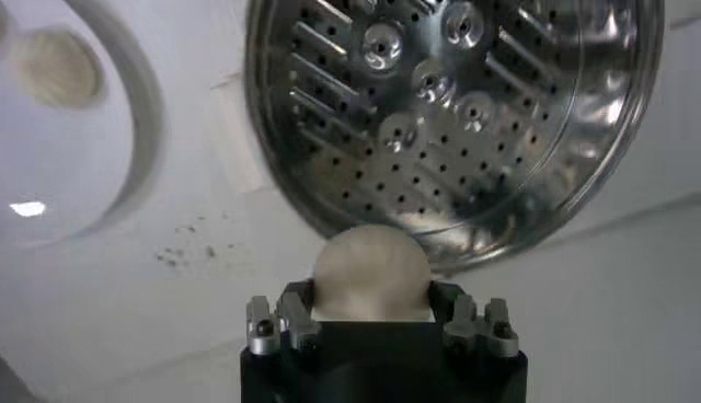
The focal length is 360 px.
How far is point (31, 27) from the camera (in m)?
0.383
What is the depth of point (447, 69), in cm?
31.5
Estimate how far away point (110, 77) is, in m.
0.394
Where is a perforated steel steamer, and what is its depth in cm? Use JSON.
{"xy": [460, 121], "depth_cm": 33.0}
